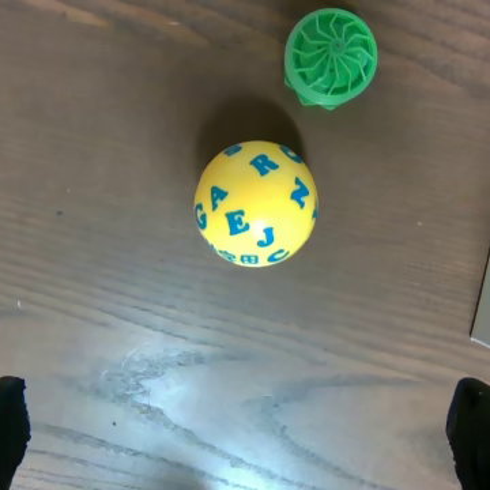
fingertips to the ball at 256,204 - 125 mm.
